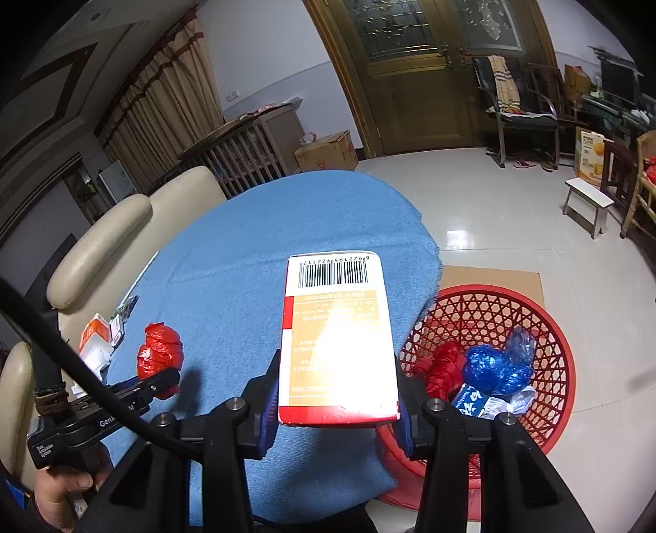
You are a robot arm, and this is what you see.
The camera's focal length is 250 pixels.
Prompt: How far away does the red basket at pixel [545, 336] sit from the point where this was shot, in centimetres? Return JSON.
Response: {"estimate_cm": 22.1}

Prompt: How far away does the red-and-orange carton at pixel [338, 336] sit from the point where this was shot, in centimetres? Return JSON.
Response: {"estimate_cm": 9.6}

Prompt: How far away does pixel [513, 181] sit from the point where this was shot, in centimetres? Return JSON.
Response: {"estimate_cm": 135.7}

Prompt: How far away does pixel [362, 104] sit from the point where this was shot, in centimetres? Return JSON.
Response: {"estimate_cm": 196.4}

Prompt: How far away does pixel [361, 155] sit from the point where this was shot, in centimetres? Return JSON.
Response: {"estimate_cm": 238.8}

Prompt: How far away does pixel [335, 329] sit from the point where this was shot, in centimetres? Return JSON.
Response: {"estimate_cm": 9.7}

